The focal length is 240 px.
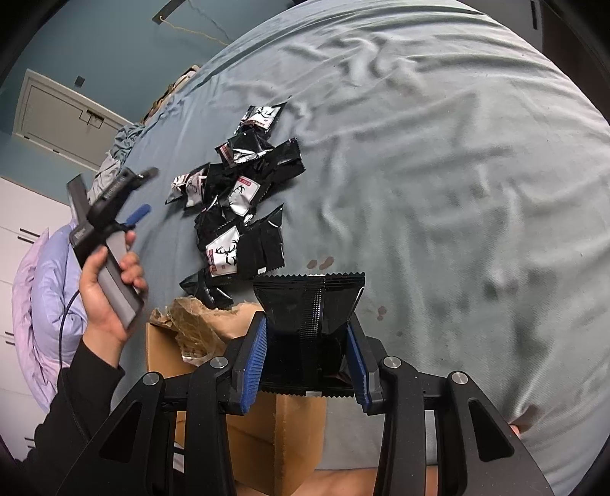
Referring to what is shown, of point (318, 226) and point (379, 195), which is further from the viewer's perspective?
point (318, 226)

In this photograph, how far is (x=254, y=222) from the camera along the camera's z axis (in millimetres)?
259

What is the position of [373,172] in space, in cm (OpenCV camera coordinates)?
(6.2, -7.9, 20.0)

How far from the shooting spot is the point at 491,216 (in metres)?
0.139

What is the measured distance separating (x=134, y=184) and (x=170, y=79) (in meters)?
1.829

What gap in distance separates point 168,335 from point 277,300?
193 millimetres

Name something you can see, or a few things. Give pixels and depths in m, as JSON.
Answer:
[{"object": "bed", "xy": [439, 160], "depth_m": 0.169}, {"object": "open cardboard box", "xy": [166, 353], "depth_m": 0.214}, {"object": "snack packet", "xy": [309, 324], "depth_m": 0.096}]

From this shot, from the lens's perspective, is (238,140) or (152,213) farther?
(152,213)

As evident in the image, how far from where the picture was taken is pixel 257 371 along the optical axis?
0.267 feet

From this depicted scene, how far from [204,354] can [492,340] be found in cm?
22.2

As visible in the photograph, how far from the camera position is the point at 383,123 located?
20.4cm

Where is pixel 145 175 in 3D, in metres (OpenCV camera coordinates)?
(-0.222, -0.116, 0.258)

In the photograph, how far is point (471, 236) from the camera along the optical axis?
0.147 meters

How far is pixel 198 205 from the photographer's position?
323mm

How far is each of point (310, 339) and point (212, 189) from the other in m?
0.261

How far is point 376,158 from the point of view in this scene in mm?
201

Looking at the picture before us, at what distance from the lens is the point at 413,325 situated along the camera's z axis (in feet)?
0.526

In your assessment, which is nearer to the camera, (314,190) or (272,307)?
(272,307)
